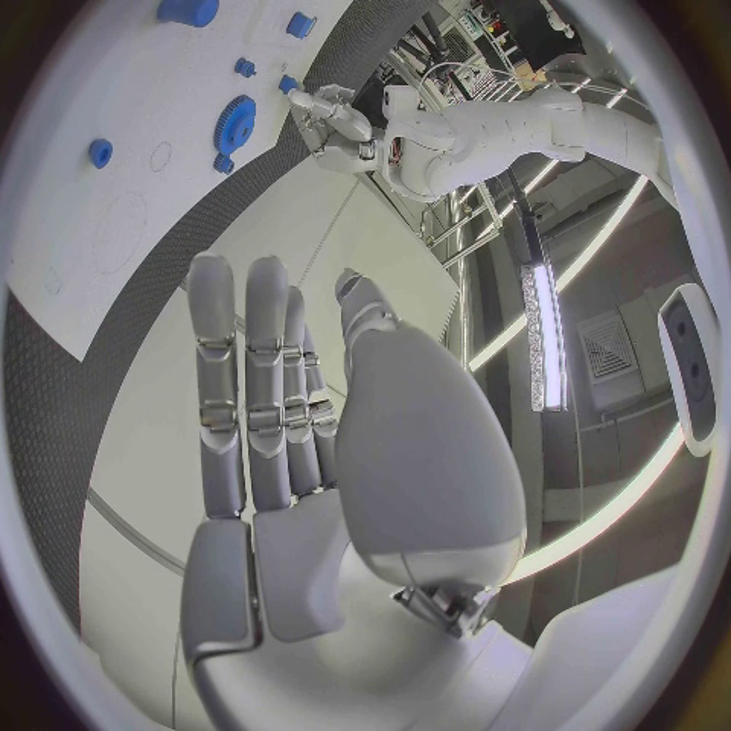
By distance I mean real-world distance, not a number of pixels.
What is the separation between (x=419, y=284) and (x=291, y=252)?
2.634 feet

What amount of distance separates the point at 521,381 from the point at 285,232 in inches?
95.89

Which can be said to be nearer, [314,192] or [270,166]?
[270,166]

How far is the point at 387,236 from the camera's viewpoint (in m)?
1.149

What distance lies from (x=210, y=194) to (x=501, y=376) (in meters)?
2.670

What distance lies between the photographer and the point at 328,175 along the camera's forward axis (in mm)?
972

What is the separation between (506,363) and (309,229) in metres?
2.348

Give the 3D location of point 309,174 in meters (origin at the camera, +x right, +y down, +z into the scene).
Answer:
(-0.272, -0.835, 0.923)

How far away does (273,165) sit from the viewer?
0.342 meters

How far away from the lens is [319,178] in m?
0.953

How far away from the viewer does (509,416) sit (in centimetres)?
186.1

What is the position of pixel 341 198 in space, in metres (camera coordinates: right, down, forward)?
(-0.103, -0.762, 1.031)

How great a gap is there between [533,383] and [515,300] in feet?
7.948

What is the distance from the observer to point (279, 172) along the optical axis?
1.322ft

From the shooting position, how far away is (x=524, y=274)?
1.692 ft

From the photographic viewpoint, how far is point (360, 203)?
1067 mm

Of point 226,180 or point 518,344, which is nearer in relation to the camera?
point 226,180

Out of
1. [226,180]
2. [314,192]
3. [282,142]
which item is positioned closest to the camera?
[226,180]

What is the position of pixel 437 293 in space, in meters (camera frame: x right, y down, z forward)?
(0.540, -0.404, 1.344)

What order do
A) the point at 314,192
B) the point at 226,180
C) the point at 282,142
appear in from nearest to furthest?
the point at 226,180
the point at 282,142
the point at 314,192

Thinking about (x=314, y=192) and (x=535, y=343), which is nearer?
(x=535, y=343)

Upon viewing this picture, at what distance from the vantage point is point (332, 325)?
3.432 feet

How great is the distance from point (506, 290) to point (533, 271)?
8.056ft
